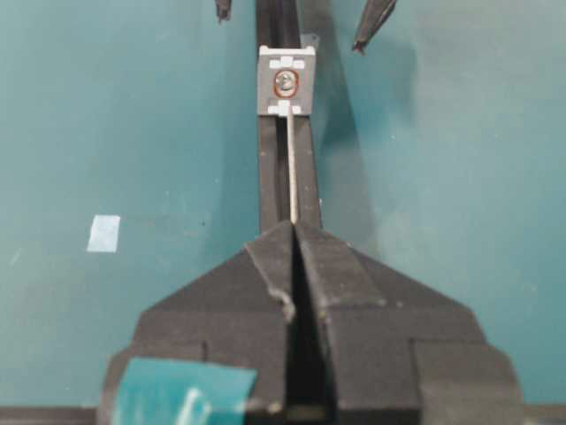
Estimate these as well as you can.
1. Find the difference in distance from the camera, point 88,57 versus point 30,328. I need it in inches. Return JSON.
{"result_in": 3.7}
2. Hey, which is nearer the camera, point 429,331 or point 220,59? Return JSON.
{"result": "point 429,331"}
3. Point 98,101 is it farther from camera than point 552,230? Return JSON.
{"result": true}
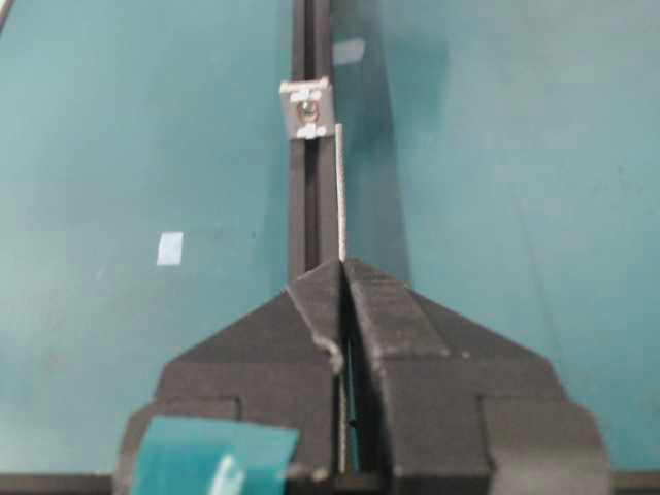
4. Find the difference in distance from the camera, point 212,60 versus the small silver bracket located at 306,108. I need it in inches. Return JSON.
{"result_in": 4.2}
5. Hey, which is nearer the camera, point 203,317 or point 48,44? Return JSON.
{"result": "point 203,317"}
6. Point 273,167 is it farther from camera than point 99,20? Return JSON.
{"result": false}
